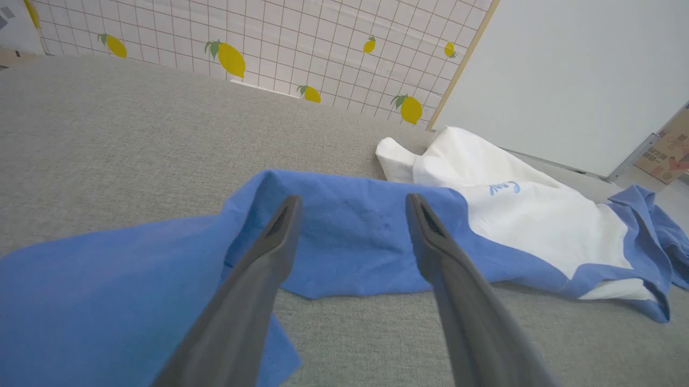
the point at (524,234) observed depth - 9 inches
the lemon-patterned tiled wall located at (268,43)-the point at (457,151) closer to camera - the point at (457,151)
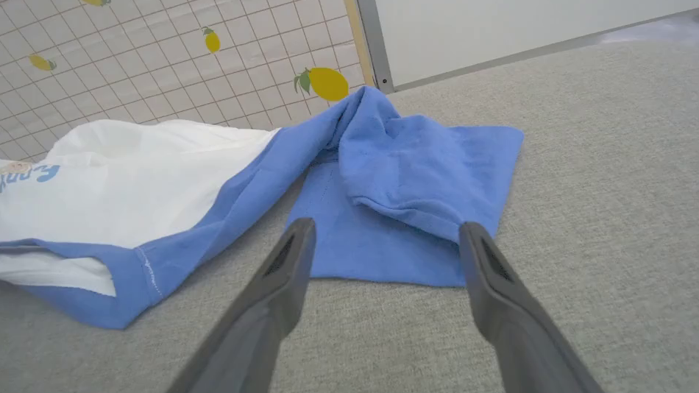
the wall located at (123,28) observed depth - 29 inches
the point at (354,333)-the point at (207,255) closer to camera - the point at (354,333)
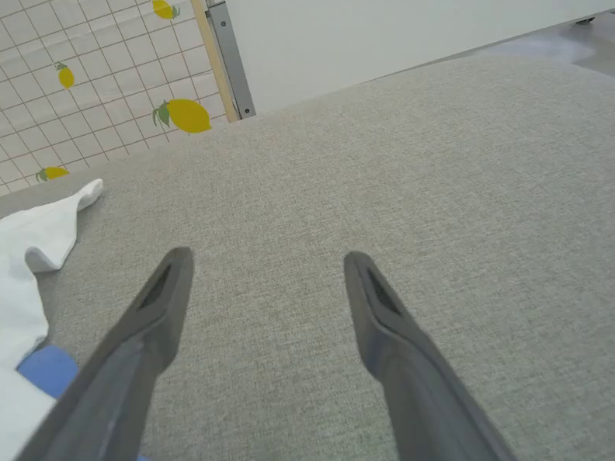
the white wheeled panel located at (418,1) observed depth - 39 inches
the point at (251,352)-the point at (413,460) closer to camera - the point at (413,460)
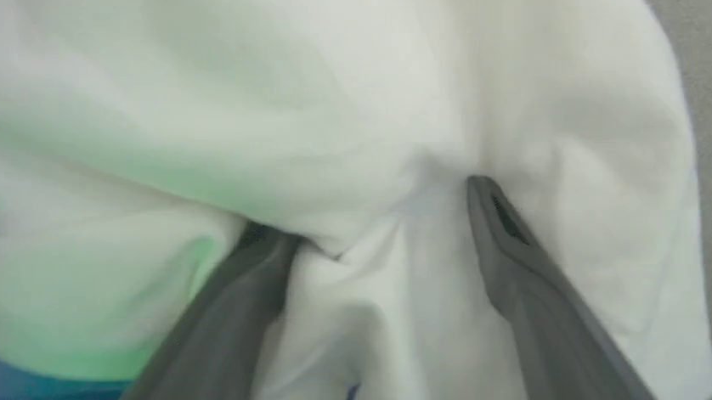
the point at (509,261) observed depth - 3 inches
